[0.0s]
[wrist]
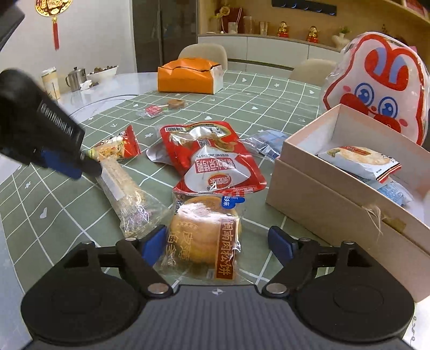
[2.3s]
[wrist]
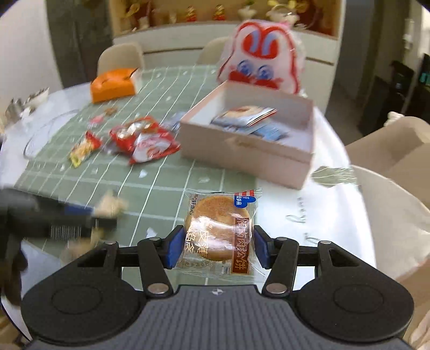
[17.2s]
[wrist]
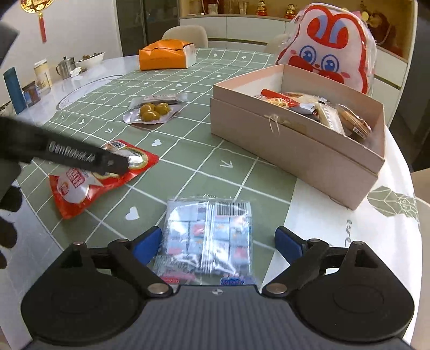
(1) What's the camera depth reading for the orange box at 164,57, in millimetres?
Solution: ~481 mm
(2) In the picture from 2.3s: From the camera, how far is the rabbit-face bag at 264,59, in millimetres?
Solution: ~376 mm
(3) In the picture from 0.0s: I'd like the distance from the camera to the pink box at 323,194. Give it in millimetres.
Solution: ~137 mm
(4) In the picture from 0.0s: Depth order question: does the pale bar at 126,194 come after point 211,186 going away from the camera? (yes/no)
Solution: no
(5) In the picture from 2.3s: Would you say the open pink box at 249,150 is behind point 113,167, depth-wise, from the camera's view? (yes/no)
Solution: no
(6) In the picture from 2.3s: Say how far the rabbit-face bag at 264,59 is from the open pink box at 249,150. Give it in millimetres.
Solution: ~260 mm
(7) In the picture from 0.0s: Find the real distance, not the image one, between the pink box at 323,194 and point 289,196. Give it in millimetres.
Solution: ~31 mm
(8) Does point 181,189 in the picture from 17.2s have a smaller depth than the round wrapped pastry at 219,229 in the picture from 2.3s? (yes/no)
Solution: no
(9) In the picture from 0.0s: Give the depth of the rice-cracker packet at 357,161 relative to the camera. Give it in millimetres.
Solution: ~190 mm
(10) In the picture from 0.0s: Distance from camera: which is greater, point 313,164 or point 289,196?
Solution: point 289,196
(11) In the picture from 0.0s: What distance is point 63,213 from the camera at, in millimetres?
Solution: ~170 mm
